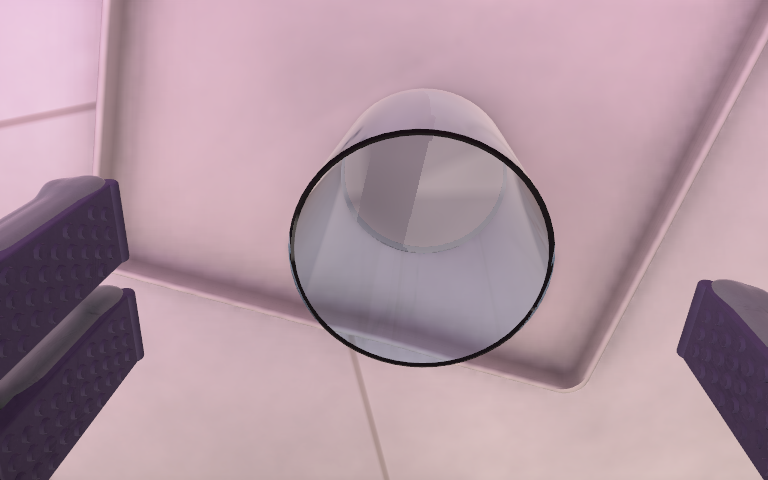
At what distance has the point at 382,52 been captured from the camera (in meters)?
0.264

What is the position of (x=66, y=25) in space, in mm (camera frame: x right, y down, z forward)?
(-143, -97, 273)

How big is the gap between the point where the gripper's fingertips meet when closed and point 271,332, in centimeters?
21.9

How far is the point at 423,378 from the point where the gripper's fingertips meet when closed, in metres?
0.221

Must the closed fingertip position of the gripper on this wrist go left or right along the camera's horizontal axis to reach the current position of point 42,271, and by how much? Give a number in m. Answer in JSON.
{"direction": "left", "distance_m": 0.062}

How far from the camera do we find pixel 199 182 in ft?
0.974

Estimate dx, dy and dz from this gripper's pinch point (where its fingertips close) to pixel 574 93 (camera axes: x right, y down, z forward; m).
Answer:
(0.079, -0.076, 0.134)

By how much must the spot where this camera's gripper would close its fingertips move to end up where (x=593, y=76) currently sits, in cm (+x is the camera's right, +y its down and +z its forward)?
(8.6, -8.2, 13.0)

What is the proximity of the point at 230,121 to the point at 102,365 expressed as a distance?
0.584 feet

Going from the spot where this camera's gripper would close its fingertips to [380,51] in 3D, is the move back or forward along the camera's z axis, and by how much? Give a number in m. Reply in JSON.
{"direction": "forward", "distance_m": 0.132}

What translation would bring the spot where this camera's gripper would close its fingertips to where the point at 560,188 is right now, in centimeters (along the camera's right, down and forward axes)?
(7.9, -3.6, 15.3)

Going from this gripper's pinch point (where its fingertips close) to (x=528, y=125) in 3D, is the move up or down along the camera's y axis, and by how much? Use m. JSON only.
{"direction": "up", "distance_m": 0.063}

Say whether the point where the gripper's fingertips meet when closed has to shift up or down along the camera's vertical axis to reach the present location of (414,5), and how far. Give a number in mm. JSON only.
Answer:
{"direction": "up", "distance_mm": 110}

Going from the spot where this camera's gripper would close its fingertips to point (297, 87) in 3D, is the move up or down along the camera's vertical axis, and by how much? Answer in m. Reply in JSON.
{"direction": "up", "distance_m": 0.080}

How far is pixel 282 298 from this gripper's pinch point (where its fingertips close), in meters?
0.193

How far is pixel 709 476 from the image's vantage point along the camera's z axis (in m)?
0.358

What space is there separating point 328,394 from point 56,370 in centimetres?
25.3

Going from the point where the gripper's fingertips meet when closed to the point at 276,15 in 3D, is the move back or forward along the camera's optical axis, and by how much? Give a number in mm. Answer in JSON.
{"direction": "forward", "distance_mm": 129}

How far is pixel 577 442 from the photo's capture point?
354 mm

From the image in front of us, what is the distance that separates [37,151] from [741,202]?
1.122 feet
